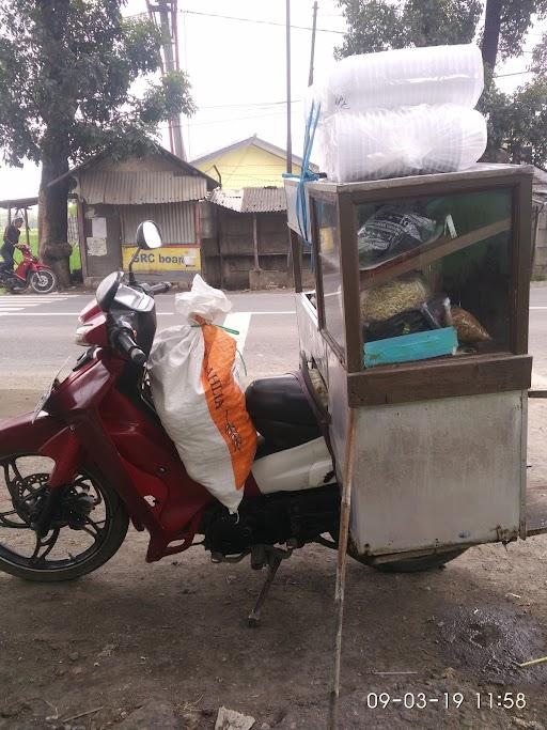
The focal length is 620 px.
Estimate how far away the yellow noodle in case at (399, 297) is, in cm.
191.5
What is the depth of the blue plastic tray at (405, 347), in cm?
192.4
